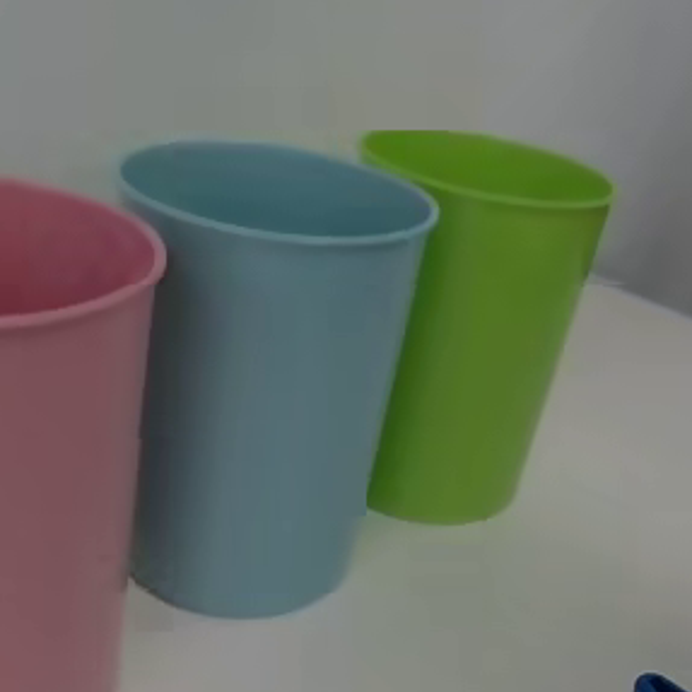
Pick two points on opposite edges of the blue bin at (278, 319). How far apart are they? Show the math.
Actual size ≈ 26.5 cm
Opposite edges: (278, 148), (278, 613)
Size in the image = 613 - 148 = 465 px
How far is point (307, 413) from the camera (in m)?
0.464
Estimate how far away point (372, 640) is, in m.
0.526
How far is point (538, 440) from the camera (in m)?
0.754
